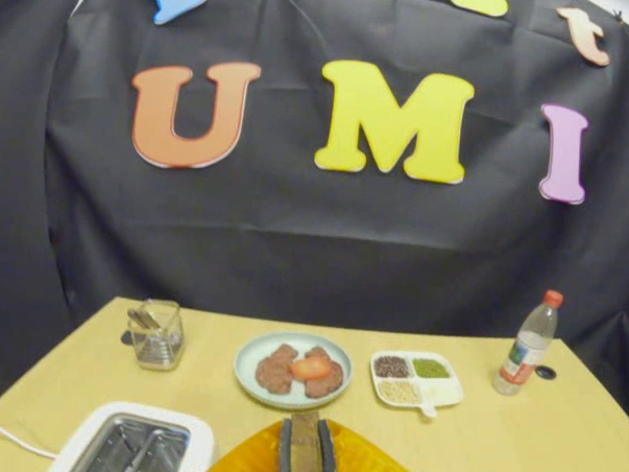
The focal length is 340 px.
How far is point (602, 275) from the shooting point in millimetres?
760

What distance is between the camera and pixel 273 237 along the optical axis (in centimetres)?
79.7

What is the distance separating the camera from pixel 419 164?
766mm

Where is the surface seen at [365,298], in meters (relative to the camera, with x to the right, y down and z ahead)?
(0.128, 0.177, 0.824)

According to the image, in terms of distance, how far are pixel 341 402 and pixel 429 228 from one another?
51.5 centimetres

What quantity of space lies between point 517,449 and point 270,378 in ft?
1.447

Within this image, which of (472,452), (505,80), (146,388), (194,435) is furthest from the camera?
(505,80)

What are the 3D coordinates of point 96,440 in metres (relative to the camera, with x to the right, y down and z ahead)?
(-0.185, 0.184, 0.181)

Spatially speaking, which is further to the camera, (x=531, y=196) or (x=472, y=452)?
(x=531, y=196)

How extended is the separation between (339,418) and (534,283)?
725mm

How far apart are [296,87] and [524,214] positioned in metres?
0.681

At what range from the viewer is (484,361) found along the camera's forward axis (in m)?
0.606

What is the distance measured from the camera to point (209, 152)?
762 millimetres

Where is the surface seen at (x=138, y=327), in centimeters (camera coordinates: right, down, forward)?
(-28.9, 16.1, 47.4)

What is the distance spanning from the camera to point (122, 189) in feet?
2.487

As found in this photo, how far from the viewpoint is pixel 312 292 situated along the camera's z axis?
82.1 centimetres

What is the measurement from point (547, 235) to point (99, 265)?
125.0 centimetres

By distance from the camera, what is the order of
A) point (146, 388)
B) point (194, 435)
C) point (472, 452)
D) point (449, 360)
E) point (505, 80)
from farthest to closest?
point (505, 80) > point (449, 360) > point (146, 388) > point (472, 452) > point (194, 435)

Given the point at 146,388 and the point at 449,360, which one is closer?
the point at 146,388

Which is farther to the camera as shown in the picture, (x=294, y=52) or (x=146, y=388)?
(x=294, y=52)

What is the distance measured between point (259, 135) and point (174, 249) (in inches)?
14.93

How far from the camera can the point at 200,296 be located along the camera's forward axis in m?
0.819

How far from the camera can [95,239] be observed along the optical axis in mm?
791
